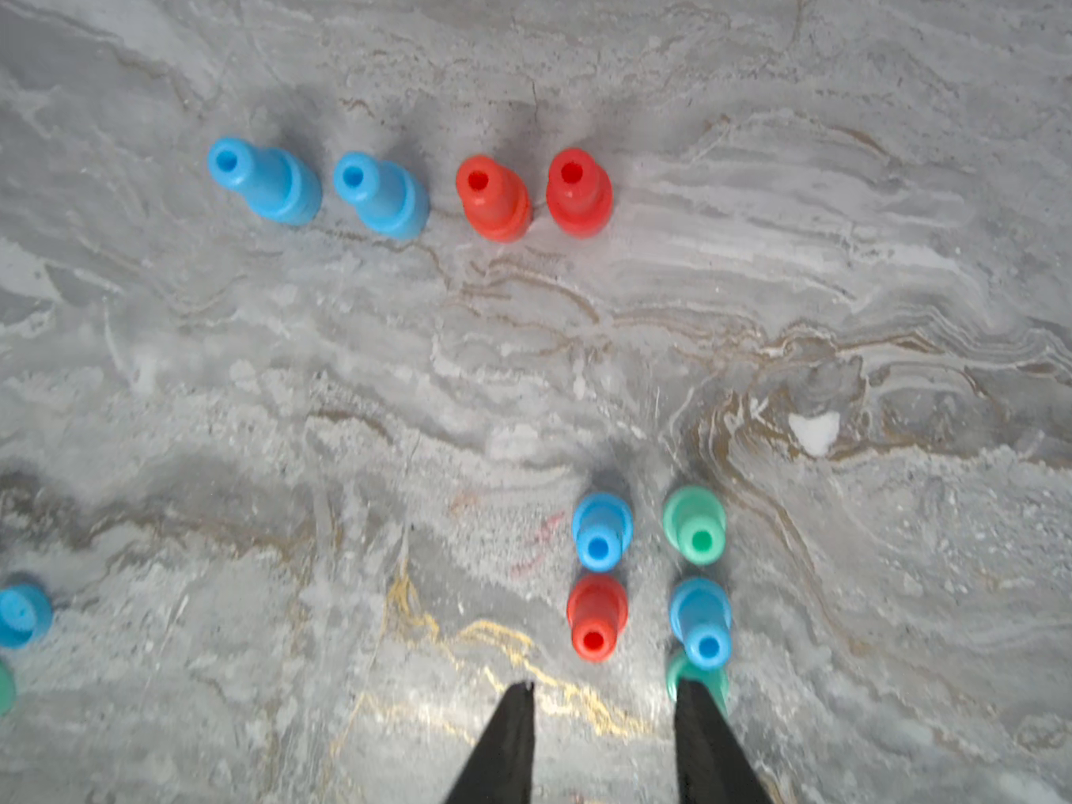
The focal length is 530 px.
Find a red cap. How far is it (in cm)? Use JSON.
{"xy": [577, 180], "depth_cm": 19.4}
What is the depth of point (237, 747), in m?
0.249
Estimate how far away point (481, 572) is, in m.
0.238
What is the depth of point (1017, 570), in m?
0.228
